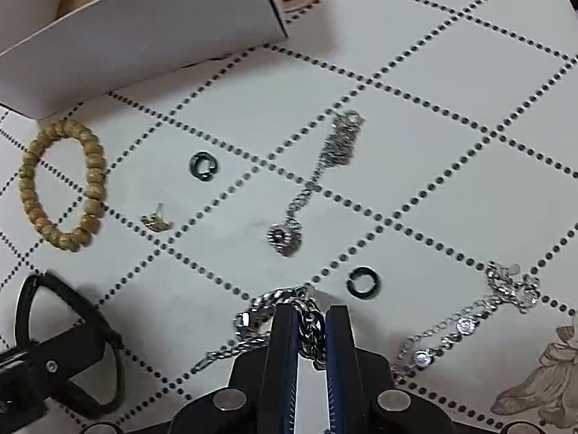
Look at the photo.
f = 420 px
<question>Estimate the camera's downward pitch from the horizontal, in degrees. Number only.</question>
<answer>72</answer>
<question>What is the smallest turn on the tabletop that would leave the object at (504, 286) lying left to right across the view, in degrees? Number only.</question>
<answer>25</answer>
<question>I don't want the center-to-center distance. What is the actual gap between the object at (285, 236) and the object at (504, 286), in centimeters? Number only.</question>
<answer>6.1</answer>
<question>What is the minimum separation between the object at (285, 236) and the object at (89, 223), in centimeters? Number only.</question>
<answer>9.3</answer>
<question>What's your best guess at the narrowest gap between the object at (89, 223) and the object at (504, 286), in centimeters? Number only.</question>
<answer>16.1</answer>
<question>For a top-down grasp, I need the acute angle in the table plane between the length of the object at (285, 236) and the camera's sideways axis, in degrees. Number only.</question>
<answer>59</answer>
